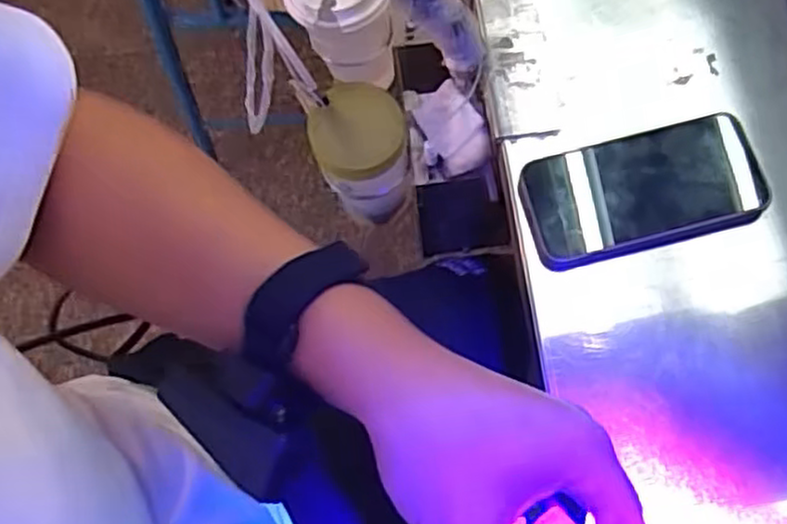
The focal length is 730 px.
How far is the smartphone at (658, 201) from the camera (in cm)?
50.4
